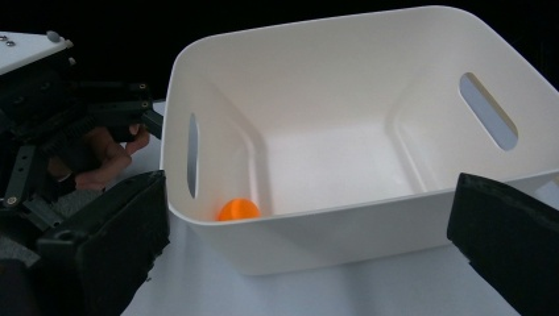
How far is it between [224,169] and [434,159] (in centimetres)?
23.1

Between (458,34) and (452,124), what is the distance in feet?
0.278

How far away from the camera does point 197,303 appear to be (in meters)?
0.262

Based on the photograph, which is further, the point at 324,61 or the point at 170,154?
the point at 324,61

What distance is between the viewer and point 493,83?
23.9cm

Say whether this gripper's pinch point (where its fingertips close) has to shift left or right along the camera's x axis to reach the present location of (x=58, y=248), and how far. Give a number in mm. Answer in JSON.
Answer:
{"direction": "left", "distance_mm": 51}

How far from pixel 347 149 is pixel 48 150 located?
0.948ft

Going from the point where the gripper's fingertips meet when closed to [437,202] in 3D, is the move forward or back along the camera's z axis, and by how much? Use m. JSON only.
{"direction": "forward", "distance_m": 0.053}

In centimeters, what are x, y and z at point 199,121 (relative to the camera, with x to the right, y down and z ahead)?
(-7.2, -3.4, 26.1)

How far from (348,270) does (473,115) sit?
0.608ft

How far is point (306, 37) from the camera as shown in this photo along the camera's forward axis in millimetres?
264

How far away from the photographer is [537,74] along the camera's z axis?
0.205 m

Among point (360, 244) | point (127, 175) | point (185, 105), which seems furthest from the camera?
point (127, 175)

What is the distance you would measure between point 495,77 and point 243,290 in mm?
288

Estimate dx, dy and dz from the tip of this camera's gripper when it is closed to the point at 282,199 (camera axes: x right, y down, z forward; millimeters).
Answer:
(-4, 36, 202)

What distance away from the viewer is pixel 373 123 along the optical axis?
14.21 inches

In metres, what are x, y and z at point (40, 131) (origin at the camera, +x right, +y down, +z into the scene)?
(-0.176, -0.021, 0.210)

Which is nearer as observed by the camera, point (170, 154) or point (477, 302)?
point (170, 154)

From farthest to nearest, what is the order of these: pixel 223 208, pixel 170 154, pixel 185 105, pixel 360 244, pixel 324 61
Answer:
1. pixel 324 61
2. pixel 223 208
3. pixel 185 105
4. pixel 360 244
5. pixel 170 154

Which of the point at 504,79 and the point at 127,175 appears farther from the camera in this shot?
the point at 127,175

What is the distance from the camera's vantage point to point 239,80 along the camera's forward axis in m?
0.287

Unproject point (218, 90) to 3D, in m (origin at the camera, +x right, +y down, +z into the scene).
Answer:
(-0.060, -0.068, 0.285)

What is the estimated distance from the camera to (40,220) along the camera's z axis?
18.2cm

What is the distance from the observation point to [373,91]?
1.084ft

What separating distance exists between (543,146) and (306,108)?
211 mm

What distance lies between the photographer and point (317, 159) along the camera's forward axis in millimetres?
341

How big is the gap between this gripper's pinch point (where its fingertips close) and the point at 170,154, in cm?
10.9
